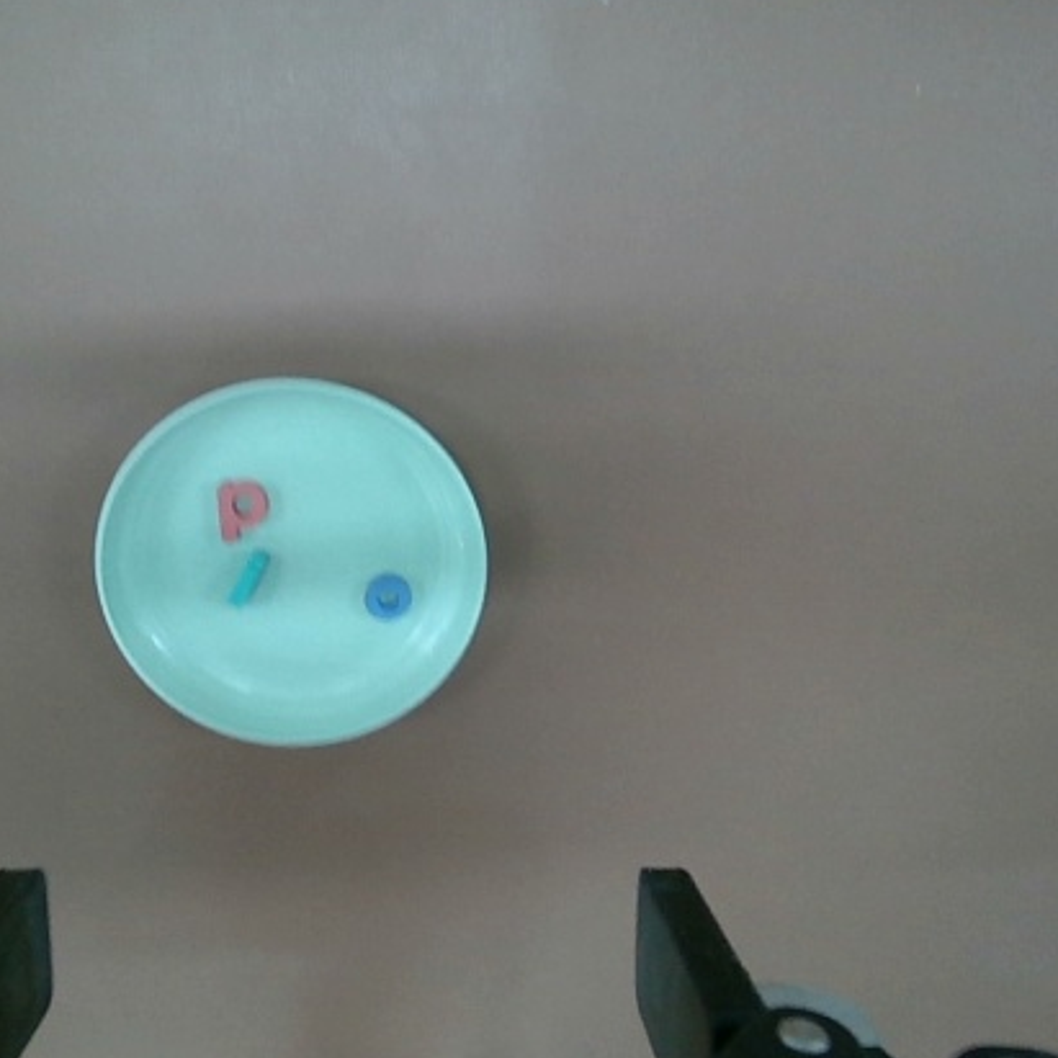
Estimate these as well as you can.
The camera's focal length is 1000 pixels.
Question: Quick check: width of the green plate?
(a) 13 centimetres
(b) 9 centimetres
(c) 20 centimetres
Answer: c

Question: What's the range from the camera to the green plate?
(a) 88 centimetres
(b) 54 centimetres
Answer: b

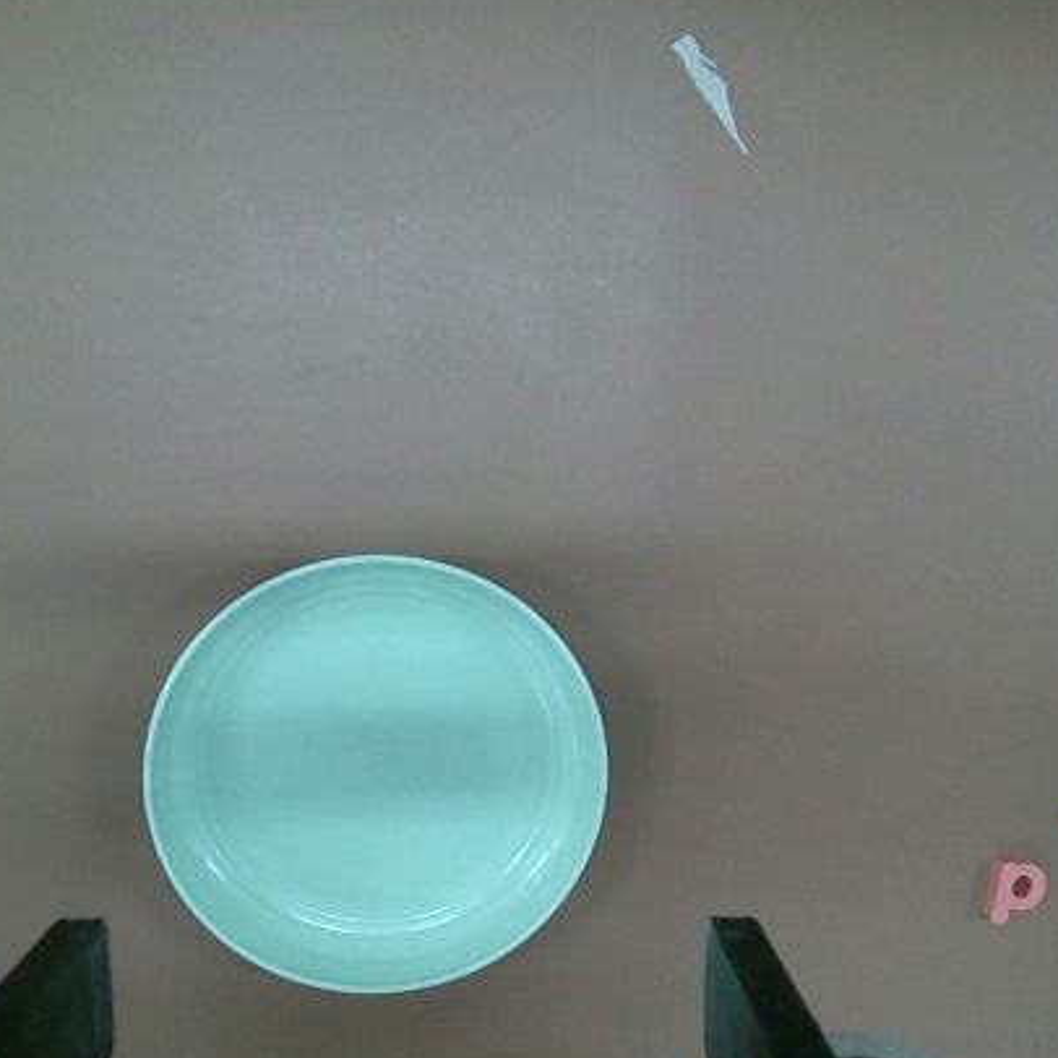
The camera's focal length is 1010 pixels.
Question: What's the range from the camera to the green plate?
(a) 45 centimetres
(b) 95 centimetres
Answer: a

